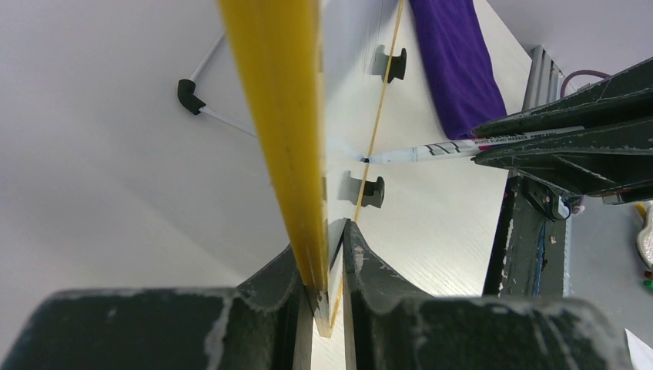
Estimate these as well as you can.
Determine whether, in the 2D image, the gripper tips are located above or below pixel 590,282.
Above.
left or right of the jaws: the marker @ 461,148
Right.
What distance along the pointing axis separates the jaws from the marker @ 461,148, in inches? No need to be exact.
2 inches.
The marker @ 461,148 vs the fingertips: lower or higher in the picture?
Higher.
